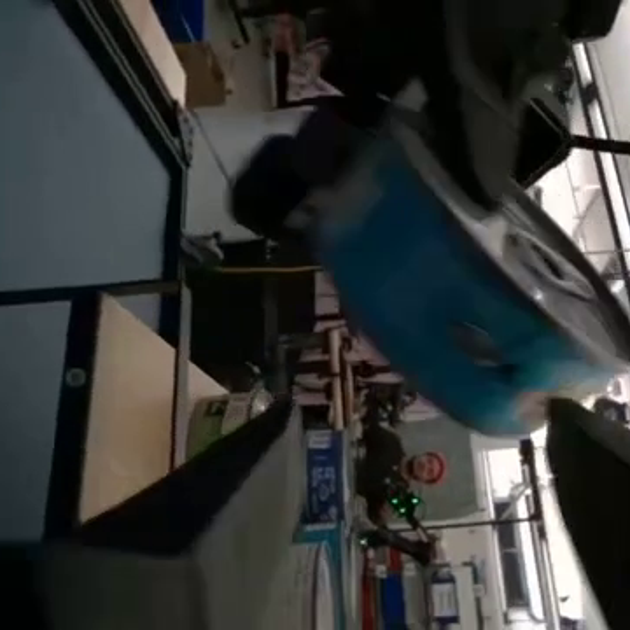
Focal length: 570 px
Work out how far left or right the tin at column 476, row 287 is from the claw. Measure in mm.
14 mm right, more or less.

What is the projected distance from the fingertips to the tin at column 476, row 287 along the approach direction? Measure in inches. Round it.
About 1 in, forward only.

